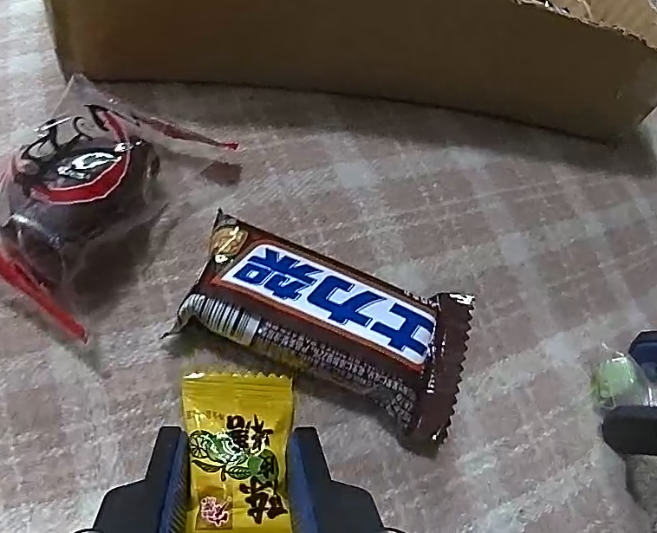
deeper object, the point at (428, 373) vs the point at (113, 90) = point at (113, 90)
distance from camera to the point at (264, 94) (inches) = 7.0
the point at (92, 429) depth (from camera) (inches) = 4.5
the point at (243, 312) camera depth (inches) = 4.7
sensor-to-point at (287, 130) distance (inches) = 6.8
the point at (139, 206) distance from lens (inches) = 4.9
